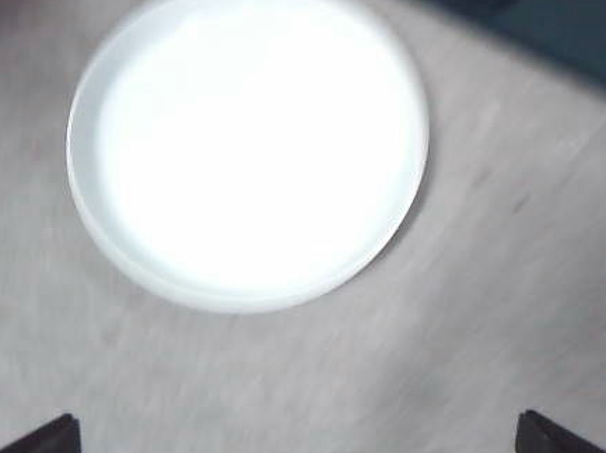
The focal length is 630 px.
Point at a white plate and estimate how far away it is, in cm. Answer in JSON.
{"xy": [248, 136], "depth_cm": 34.3}
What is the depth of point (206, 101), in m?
0.35
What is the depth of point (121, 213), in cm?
33.3
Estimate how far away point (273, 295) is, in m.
0.32
